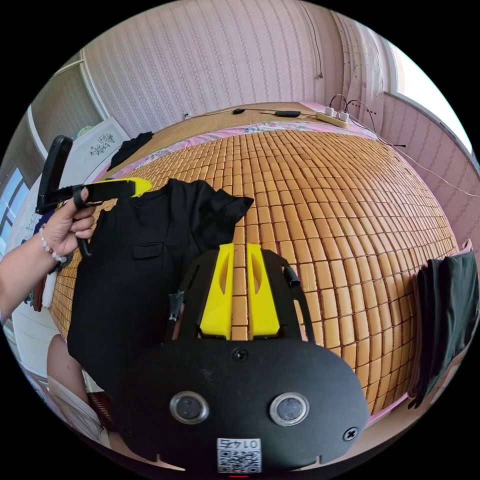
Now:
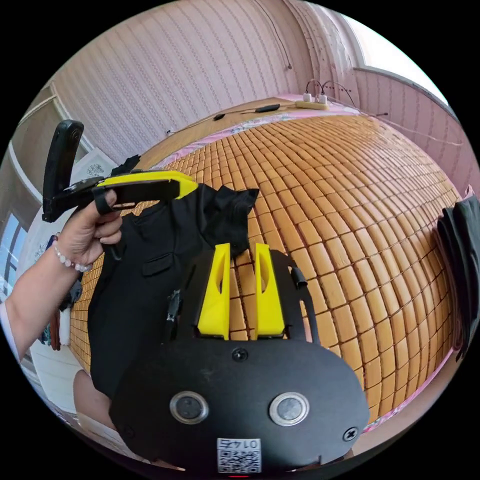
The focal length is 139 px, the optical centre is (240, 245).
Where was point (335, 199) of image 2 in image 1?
[322, 225]
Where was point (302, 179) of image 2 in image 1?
[297, 198]
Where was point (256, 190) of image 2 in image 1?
[251, 200]
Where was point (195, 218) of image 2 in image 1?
[190, 215]
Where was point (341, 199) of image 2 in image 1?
[328, 226]
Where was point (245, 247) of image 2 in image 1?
hidden
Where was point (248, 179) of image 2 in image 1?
[247, 186]
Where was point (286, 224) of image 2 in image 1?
[269, 239]
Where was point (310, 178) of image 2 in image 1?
[305, 198]
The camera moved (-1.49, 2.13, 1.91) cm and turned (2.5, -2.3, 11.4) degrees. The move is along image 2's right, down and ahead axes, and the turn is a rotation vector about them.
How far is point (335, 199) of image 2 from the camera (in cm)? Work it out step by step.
Same point in image 1: (322, 225)
Lens distortion: too large to triangulate
Depth ≈ 18.3 cm
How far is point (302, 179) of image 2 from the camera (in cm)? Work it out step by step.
Same point in image 1: (297, 198)
Lens distortion: too large to triangulate
Depth ≈ 22.4 cm
